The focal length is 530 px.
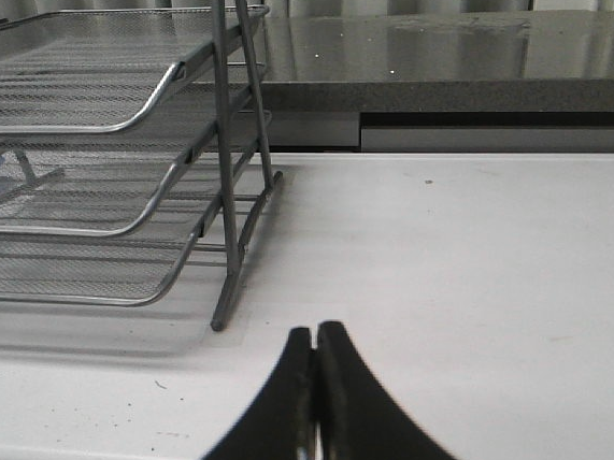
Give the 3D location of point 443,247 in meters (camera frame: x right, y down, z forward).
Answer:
(0.125, 0.016, 0.483)

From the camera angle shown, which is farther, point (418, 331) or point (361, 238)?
point (361, 238)

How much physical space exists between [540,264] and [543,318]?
0.244ft

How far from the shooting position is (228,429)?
0.32 meters

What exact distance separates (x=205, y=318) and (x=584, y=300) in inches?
11.43

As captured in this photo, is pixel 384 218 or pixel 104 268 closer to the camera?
pixel 104 268

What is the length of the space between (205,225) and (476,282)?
223mm

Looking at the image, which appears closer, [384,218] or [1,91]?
[1,91]

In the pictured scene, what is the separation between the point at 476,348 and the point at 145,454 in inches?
8.77

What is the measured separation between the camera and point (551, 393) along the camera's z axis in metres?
0.33

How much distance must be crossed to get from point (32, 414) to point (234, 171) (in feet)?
0.78

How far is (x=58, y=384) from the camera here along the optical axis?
0.36 meters

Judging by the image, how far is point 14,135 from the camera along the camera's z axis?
0.32 m

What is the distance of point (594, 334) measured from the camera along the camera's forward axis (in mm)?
375

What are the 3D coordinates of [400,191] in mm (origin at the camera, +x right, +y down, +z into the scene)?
(104, -42, 584)

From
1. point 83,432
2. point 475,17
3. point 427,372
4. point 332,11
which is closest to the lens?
point 83,432

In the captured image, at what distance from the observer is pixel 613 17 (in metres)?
0.99

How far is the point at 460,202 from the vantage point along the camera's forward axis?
0.56 m

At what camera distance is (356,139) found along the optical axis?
684 mm

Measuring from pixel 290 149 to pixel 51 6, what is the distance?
0.85 m

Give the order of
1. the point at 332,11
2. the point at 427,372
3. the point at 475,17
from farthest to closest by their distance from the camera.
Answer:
the point at 332,11 → the point at 475,17 → the point at 427,372

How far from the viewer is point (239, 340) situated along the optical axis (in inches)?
15.20

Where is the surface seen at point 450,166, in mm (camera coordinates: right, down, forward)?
(172, -77, 636)
